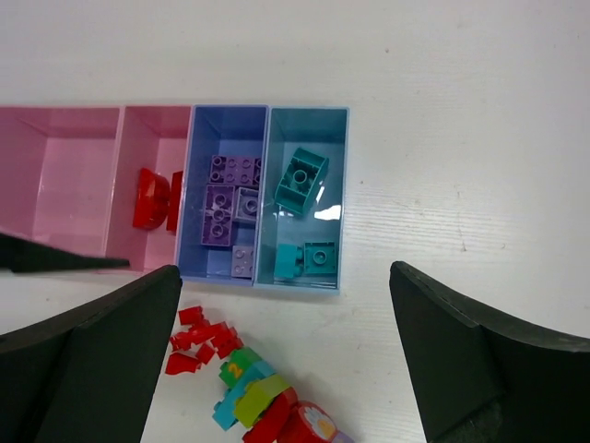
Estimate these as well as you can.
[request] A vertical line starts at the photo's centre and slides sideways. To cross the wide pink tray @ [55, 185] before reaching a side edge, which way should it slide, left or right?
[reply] left
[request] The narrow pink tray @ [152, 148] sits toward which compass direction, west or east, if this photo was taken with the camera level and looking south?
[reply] east
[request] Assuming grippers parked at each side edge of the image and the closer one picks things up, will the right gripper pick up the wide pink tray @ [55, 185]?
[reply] no
